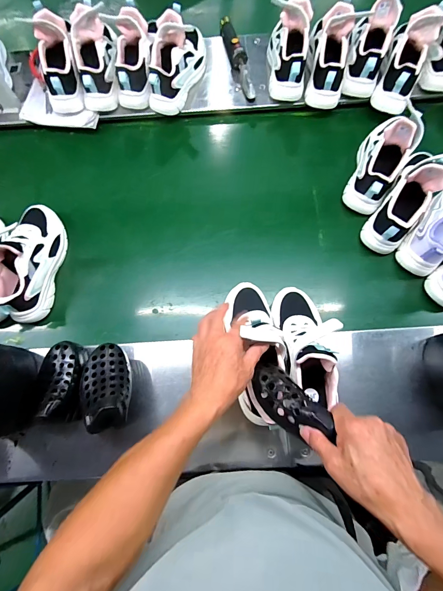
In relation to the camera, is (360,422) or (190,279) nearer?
(360,422)

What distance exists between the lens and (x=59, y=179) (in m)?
0.72

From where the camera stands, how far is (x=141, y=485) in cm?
30.2

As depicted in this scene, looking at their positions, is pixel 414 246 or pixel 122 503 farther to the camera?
pixel 414 246

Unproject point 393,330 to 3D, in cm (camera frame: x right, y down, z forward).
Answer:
(34.0, 6.8, 59.7)

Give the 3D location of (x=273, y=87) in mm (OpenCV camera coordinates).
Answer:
(128, -507, 726)

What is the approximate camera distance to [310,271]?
2.180ft

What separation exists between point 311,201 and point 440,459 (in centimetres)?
84.4

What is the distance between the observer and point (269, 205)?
69.6 centimetres

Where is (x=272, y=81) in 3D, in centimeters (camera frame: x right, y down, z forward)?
(12.4, -51.9, 72.2)

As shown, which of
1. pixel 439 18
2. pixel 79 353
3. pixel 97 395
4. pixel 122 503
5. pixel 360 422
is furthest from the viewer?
pixel 439 18

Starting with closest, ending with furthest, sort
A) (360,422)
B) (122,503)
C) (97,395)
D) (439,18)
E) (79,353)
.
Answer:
(122,503), (360,422), (97,395), (79,353), (439,18)

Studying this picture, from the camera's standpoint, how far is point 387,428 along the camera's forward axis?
0.34 m

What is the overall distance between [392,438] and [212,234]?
1.647 ft

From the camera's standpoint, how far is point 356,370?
610mm

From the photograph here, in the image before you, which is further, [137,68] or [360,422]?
[137,68]

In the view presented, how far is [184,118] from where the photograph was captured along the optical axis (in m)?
0.75

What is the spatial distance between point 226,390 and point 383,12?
0.86 metres

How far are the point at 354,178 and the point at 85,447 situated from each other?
2.607ft

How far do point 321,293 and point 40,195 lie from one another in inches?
27.42

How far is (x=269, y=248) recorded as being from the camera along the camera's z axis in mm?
674

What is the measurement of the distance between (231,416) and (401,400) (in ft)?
1.18

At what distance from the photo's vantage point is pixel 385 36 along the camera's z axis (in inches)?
26.21
